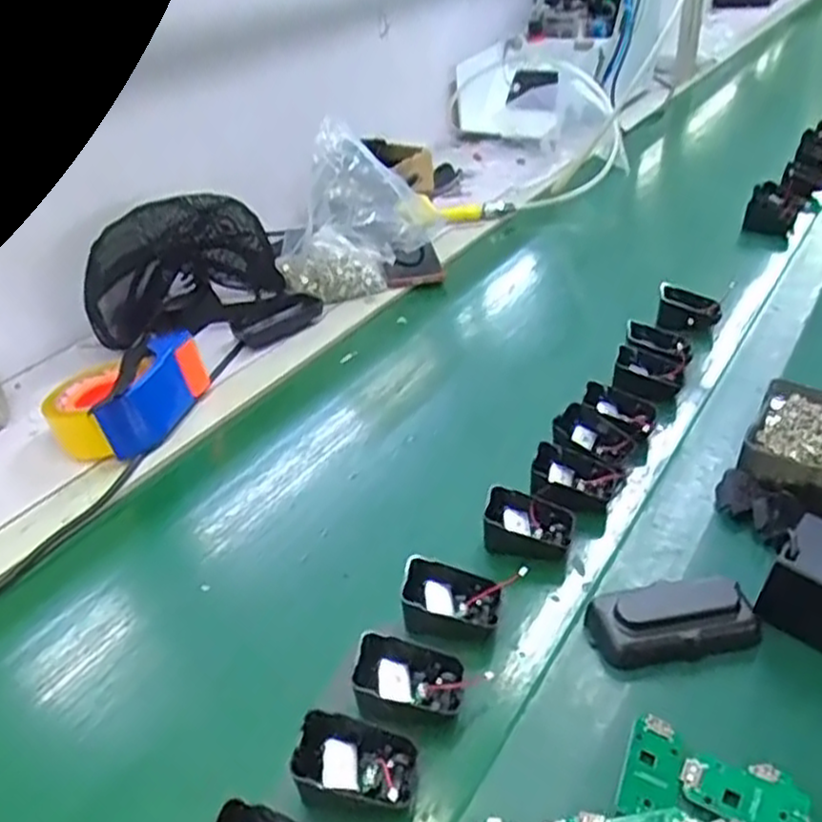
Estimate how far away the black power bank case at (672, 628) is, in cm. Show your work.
Endpoints: (588, 633), (752, 608)
Actual size: about 11.0 cm
Size in the image = sqrt((752 - 588)^2 + (633 - 608)^2) = 166 px
Focal length: about 750 px
Depth = focal length * actual size / size in the image = 750 * 11.0 / 166 = 49.7 cm
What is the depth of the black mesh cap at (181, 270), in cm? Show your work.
Endpoints: (84, 303), (320, 300)
Actual size: about 28.4 cm
Size in the image = sqrt((320 - 84)^2 + (303 - 300)^2) = 236 px
Depth = focal length * actual size / size in the image = 750 * 28.4 / 236 = 90.3 cm
